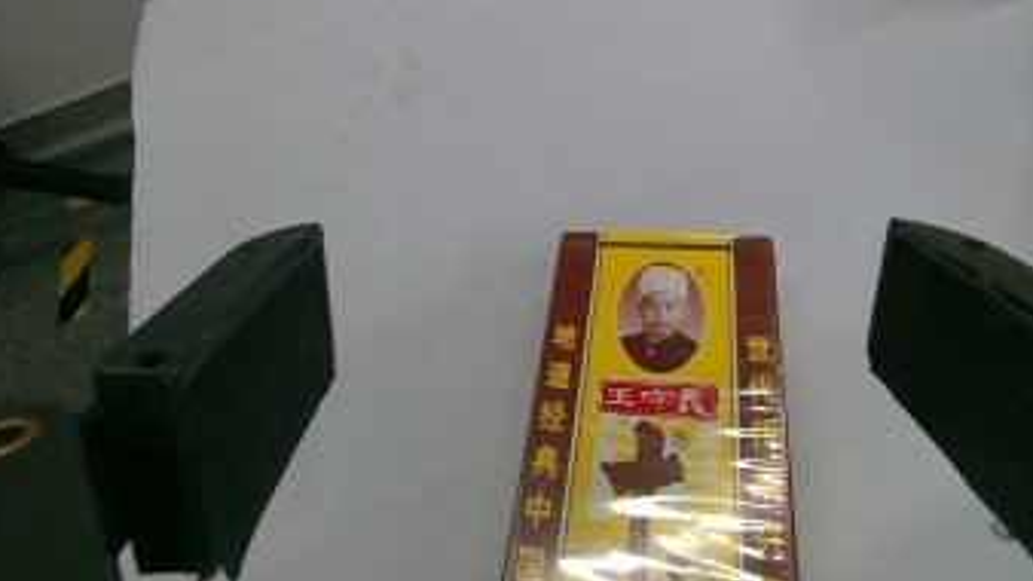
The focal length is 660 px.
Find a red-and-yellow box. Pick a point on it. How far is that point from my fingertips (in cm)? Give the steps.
Where the fingertips would meet: pixel (593, 255), depth ≈ 11.2 cm
Red-and-yellow box: pixel (655, 493), depth ≈ 14.1 cm
Ahead = object depth - fingertip depth = 14.1 - 11.2 = 2.9 cm
Right of the fingertips ≈ 1.6 cm
Down from the fingertips ≈ 5.3 cm
Straight-line distance = √(ahead² + right² + down²) = √(2.9² + 1.6² + 5.3²) = 6.2 cm
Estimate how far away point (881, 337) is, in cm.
9.4
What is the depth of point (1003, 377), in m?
0.072
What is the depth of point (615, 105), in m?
0.261
